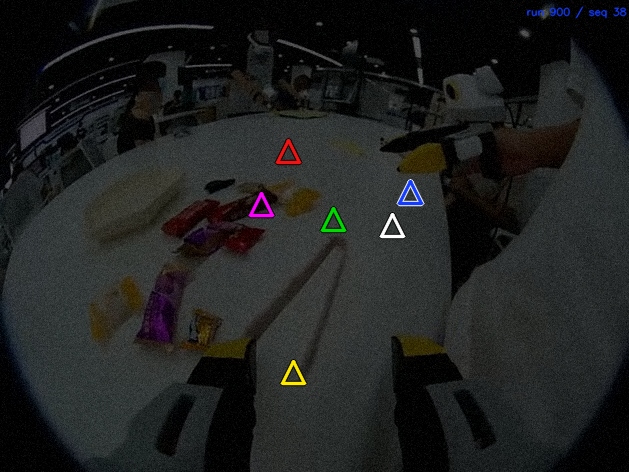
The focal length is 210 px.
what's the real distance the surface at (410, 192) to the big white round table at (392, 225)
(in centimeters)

Roughly 14.8 cm in a straight line.

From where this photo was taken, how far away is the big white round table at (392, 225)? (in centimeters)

27.3 cm.

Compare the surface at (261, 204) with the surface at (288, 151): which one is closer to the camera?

The surface at (261, 204) is closer to the camera.

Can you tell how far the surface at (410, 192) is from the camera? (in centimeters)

I'd estimate 37.5 cm.

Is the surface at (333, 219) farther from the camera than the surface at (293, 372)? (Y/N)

Y

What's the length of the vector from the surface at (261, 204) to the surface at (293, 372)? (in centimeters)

~20.6 cm

